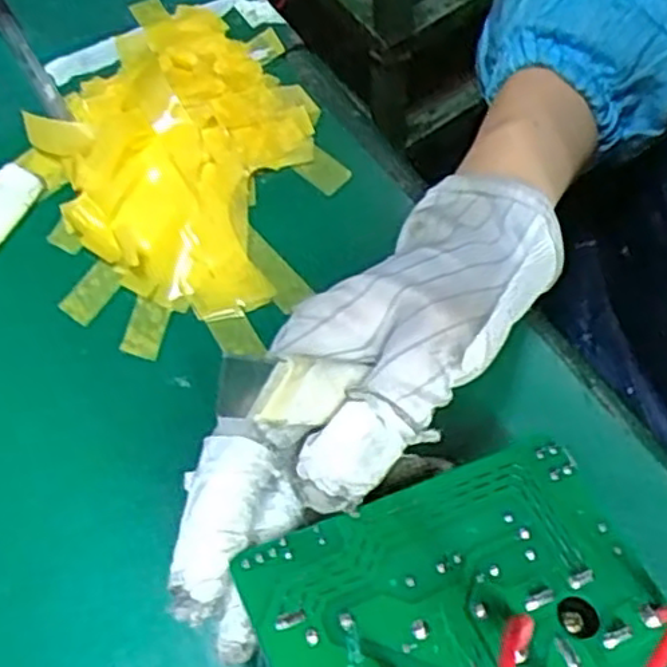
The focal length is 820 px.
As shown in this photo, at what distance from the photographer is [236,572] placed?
0.728ft

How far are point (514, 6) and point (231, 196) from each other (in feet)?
0.46

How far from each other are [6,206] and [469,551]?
0.817ft

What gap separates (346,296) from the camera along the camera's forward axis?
0.823 feet

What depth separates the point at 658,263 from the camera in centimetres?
36.9

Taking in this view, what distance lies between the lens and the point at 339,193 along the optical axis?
0.36 meters

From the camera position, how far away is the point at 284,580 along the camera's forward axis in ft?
0.73

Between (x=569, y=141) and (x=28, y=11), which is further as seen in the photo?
(x=28, y=11)

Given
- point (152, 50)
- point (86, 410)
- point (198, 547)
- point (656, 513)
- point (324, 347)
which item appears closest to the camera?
point (198, 547)

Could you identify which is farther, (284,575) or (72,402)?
(72,402)

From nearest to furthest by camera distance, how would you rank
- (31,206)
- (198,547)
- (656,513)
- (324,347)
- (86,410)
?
(198,547)
(324,347)
(656,513)
(86,410)
(31,206)

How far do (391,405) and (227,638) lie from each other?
78 mm

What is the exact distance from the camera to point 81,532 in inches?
11.86

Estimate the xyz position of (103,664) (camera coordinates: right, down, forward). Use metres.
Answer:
(-0.077, 0.112, 0.280)

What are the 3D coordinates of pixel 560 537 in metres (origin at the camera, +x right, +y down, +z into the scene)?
(0.066, 0.060, 0.236)

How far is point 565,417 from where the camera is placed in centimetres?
30.8

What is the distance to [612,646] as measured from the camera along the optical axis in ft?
0.72

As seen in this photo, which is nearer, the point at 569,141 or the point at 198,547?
the point at 198,547

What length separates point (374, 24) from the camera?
1.887 feet

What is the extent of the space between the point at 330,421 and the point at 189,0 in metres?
0.27

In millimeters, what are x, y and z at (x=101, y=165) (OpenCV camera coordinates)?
(-97, -70, 351)

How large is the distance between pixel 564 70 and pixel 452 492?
0.585ft

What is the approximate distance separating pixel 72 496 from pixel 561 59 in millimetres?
250
